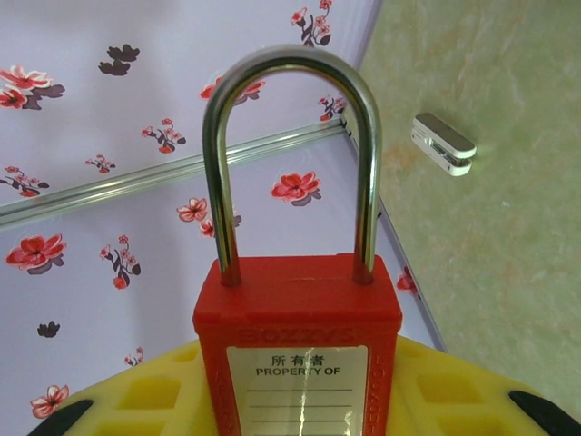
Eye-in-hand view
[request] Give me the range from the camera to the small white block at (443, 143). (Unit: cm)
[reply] 44.4
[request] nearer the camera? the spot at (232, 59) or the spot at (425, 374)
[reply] spot at (425, 374)
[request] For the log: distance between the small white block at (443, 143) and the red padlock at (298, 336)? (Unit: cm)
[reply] 43.8
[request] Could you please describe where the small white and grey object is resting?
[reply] It is on the greenish marbled surface.
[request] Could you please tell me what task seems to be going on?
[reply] Handling a padlock
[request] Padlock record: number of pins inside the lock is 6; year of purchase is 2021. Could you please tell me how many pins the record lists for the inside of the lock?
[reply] The record lists 6 pins inside the lock.
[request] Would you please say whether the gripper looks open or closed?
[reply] Closed around an object
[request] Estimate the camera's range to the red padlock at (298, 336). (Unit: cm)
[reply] 6.7
